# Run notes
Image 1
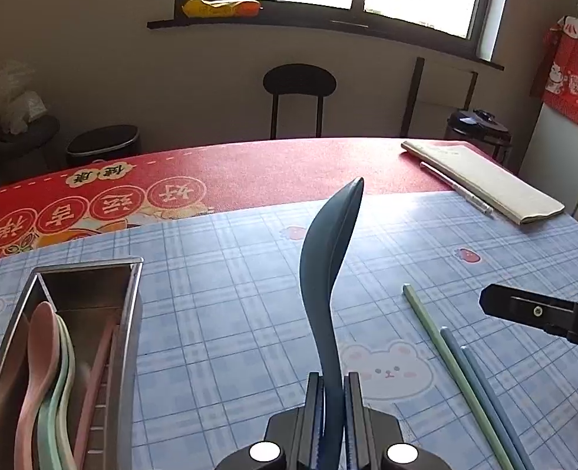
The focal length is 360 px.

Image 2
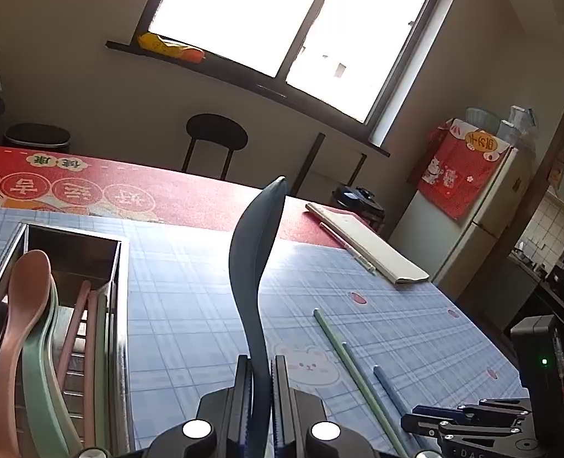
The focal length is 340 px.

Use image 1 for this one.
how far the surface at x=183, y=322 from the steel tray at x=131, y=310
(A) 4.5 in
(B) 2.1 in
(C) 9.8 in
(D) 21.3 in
B
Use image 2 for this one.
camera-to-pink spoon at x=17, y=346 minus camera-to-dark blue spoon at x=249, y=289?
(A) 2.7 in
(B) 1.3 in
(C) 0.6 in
B
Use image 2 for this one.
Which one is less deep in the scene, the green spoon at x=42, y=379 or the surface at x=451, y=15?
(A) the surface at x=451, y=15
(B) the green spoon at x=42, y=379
B
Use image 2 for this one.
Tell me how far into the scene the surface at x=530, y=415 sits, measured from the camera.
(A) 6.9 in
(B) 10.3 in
A
